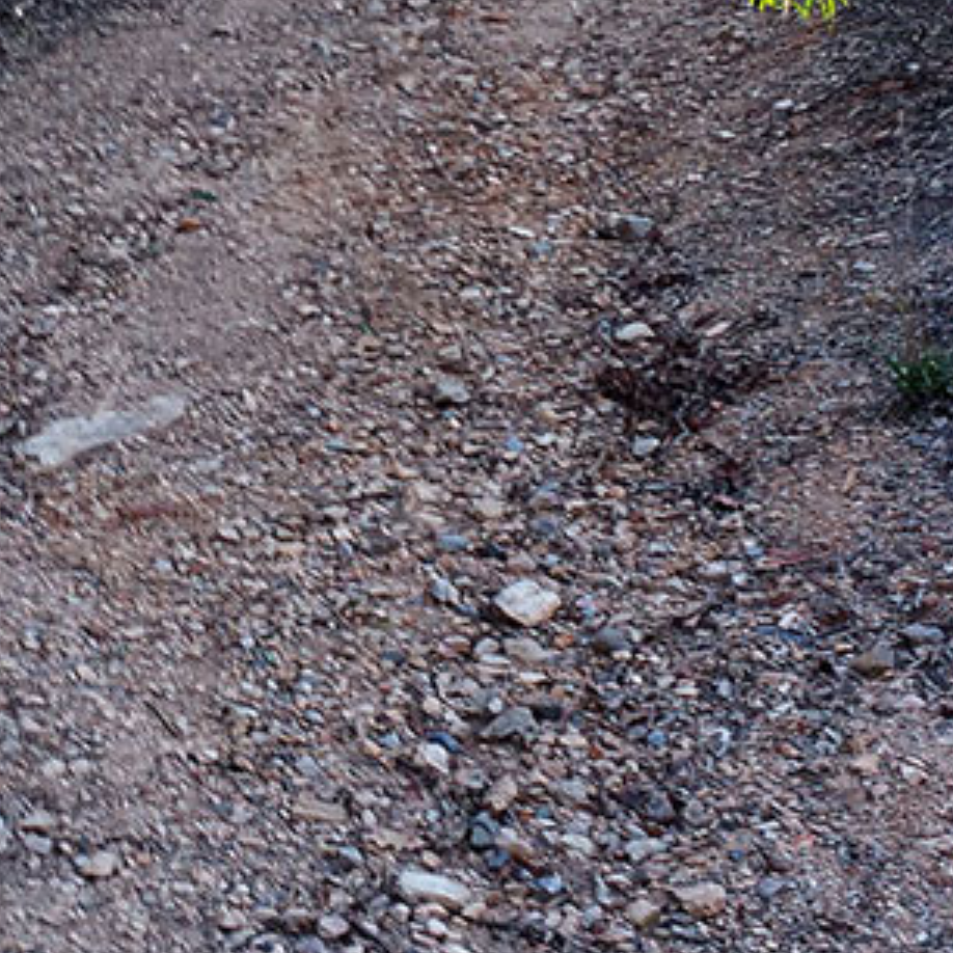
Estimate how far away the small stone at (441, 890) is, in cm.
361.7
